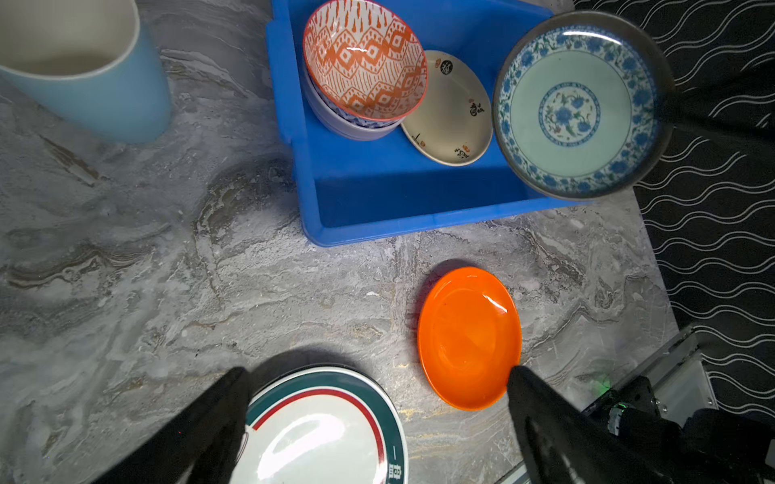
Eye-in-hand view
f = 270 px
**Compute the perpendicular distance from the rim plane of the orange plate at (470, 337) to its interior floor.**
~1.2 cm

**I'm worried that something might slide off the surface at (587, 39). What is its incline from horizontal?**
~44 degrees

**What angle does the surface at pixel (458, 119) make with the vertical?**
~80 degrees

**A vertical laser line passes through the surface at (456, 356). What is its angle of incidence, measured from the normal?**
~1 degree

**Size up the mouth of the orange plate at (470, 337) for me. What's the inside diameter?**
~13.6 cm

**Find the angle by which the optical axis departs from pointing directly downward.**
~25 degrees

